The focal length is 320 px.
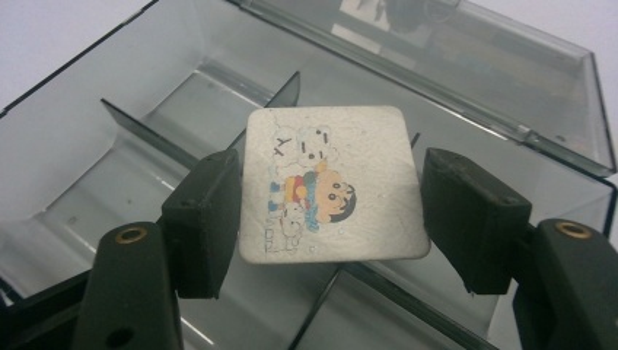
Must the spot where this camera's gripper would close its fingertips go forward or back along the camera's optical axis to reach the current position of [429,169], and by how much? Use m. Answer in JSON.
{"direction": "back", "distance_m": 0.023}

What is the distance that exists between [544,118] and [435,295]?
11.7 cm

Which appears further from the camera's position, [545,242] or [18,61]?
[18,61]

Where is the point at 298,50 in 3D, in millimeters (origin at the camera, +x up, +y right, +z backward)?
(69, -6, -175)

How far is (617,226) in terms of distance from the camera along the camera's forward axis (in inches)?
5.60

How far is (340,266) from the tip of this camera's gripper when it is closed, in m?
0.03

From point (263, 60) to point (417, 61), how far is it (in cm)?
8.8

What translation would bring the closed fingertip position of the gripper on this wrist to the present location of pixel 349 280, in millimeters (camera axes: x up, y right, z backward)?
(-35, 7, -12)

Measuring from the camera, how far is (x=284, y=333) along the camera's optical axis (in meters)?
0.12

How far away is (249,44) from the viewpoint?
0.574 feet

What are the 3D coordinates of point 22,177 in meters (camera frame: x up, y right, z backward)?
(-0.001, -0.108, -0.119)

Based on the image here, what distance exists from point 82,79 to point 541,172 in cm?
20.5

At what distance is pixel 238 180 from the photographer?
92mm

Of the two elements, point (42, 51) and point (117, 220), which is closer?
point (117, 220)

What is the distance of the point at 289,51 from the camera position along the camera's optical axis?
174 mm

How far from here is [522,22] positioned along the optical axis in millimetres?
201

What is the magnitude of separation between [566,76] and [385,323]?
0.18m

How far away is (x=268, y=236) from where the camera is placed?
90 mm

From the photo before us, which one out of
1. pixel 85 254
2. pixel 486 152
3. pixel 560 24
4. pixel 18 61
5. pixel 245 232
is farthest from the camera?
pixel 560 24

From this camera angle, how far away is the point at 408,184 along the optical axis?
95 millimetres

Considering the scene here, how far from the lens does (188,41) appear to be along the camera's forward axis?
15.4 cm

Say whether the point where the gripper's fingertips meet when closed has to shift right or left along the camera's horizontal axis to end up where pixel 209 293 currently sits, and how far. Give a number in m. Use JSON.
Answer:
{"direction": "left", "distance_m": 0.031}

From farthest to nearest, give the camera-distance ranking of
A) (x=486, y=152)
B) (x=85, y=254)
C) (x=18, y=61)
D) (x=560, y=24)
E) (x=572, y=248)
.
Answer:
1. (x=560, y=24)
2. (x=18, y=61)
3. (x=486, y=152)
4. (x=85, y=254)
5. (x=572, y=248)

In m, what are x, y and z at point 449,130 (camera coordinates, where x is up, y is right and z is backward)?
(0.022, 0.070, -0.158)

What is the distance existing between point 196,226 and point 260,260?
0.03 meters

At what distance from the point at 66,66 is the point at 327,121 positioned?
3.79 inches
